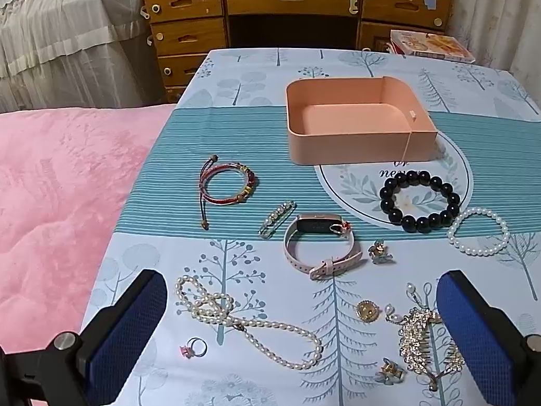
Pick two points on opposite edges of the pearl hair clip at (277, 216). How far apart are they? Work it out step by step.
Actual span: about 5.1 cm
Endpoints: (260, 236), (292, 201)
Span in pixels = sqrt((292 - 260)^2 + (236 - 201)^2) = 47 px
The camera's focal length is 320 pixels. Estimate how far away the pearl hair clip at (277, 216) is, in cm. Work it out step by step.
Depth = focal length * actual span / span in pixels = 320 * 5.1 / 47 = 34.7 cm
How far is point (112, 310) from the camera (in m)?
0.08
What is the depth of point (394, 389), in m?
0.21
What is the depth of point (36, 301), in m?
0.36
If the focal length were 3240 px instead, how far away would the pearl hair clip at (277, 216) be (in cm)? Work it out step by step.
Depth = focal length * actual span / span in pixels = 3240 * 5.1 / 47 = 351.6 cm
